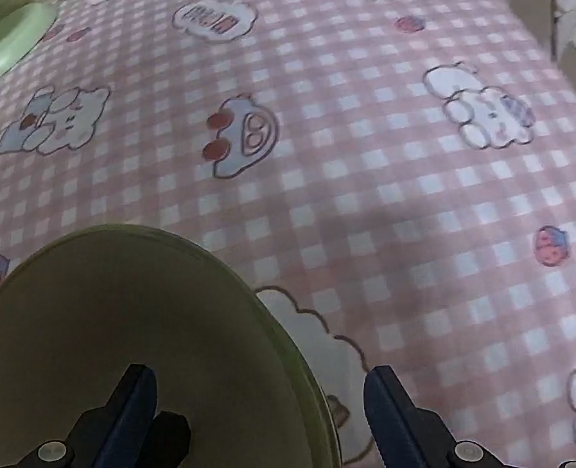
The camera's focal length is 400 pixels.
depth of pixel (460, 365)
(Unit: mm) About 162 mm.
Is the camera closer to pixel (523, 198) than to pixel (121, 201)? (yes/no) Yes
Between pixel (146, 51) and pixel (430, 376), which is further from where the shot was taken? Pixel (146, 51) is more distant.
